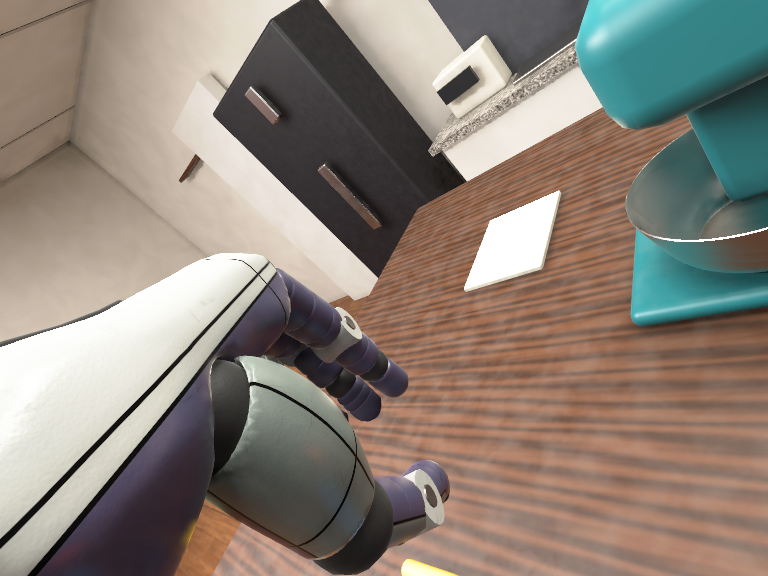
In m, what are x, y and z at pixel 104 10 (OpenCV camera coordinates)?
(-1.931, -1.917, 2.882)

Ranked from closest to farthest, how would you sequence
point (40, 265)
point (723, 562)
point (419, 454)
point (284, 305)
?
point (284, 305) < point (723, 562) < point (419, 454) < point (40, 265)

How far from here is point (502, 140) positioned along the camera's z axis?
6.577ft

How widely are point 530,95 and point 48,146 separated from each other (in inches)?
176.37

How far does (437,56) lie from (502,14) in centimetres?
44.8

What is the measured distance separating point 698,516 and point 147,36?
146.76 inches

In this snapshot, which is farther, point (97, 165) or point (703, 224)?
point (97, 165)

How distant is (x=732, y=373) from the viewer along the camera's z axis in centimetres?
47.0

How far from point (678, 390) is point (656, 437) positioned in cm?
6.5

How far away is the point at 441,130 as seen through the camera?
2.29m

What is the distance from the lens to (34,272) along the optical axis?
12.539ft

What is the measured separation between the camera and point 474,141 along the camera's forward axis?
2066mm

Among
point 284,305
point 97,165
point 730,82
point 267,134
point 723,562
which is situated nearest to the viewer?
point 284,305

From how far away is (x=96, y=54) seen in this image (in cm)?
322.1

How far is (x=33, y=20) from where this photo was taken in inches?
101.29

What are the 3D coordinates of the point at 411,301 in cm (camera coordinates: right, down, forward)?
(7.6, 3.7, 115.5)

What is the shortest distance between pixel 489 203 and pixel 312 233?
8.230ft

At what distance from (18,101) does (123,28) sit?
0.99 meters

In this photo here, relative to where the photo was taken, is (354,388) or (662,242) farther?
(662,242)

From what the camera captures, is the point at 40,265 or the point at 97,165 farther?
the point at 97,165

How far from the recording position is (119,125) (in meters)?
3.75

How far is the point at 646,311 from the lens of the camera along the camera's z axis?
1.867 ft

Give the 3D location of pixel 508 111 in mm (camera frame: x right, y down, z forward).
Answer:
(565, -801, 1893)
